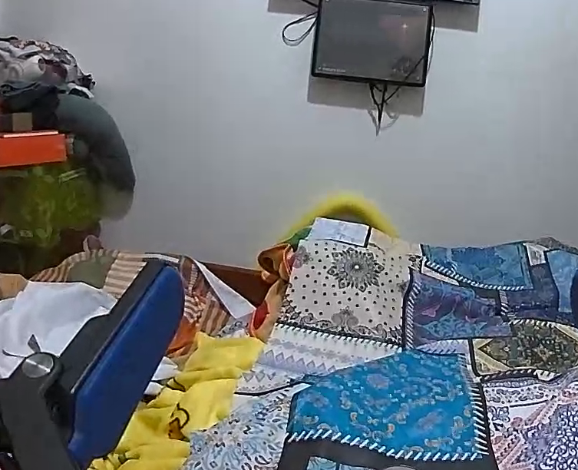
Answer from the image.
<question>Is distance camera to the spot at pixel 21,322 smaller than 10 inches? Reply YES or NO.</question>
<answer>NO</answer>
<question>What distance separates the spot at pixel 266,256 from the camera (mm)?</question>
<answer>The depth is 1043 millimeters.</answer>
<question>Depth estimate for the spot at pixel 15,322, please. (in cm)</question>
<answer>The camera is 79.6 centimeters from the spot at pixel 15,322.</answer>
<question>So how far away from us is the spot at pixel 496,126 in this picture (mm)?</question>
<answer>The depth is 1562 millimeters.</answer>
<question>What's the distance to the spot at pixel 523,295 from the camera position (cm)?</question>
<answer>The spot at pixel 523,295 sits about 91.0 centimeters away.</answer>
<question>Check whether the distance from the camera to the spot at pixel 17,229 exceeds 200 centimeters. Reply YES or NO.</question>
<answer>NO</answer>
